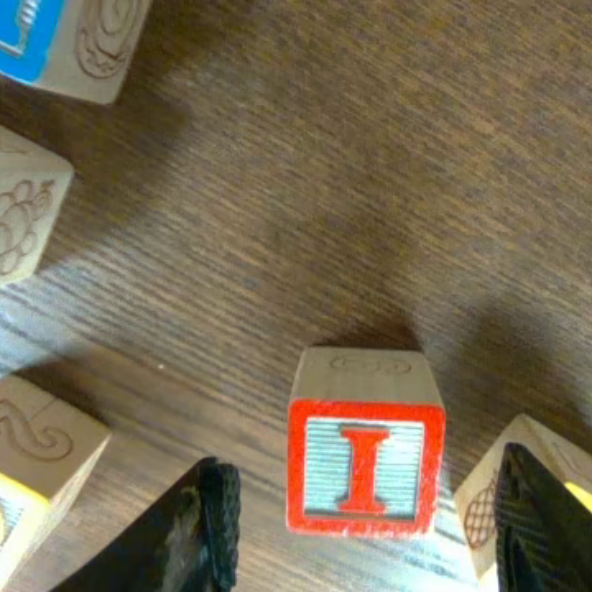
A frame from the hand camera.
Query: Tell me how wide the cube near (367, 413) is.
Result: 2.9 cm
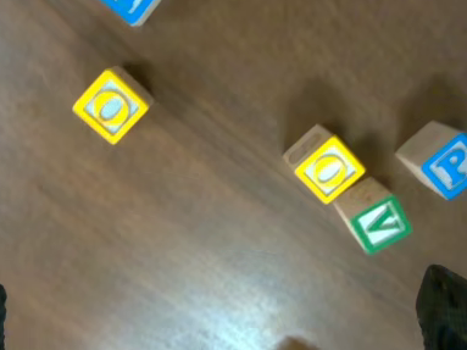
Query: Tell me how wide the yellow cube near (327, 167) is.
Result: 3.9 cm
